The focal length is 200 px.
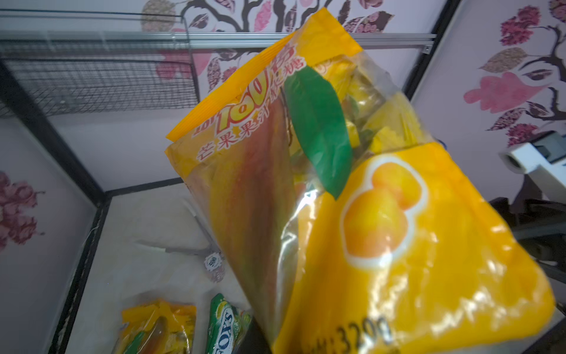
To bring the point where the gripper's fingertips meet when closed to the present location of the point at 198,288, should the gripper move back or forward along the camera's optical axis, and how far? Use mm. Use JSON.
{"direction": "forward", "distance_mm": 382}

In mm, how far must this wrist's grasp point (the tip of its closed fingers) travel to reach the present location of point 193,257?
522

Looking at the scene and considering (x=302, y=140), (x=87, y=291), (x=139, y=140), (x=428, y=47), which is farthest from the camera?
(x=428, y=47)

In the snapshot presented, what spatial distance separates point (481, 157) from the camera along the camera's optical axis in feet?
2.220

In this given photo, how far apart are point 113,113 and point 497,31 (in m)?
1.112

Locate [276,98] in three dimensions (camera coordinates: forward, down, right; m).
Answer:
(0.103, -0.034, -0.005)

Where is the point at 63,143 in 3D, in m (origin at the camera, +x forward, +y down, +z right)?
(0.520, -0.064, -0.584)

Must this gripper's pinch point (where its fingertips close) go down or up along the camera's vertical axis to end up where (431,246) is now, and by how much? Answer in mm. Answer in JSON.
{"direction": "up", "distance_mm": 30}

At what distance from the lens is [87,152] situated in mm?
562

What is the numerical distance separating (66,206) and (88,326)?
0.300 meters

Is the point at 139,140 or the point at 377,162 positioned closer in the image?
the point at 377,162

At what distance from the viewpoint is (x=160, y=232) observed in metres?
0.566

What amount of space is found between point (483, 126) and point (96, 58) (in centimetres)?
109.6

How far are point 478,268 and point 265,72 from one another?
125 millimetres

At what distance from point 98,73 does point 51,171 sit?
27.1 centimetres

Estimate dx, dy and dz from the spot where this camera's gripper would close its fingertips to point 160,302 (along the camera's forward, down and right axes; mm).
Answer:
(291, 193, -244)

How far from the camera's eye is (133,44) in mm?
428

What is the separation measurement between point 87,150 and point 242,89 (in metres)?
0.685

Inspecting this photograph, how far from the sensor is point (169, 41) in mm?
446

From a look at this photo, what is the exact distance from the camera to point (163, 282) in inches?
18.91

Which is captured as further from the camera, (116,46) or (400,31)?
(400,31)

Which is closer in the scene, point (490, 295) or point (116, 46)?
point (490, 295)

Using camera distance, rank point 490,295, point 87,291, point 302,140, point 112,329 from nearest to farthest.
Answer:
1. point 490,295
2. point 302,140
3. point 112,329
4. point 87,291

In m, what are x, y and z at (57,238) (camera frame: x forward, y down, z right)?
(0.486, 0.160, -0.560)

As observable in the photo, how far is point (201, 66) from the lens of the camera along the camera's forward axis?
0.537 metres

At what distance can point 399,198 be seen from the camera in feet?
0.197

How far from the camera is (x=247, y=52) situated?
21.89 inches
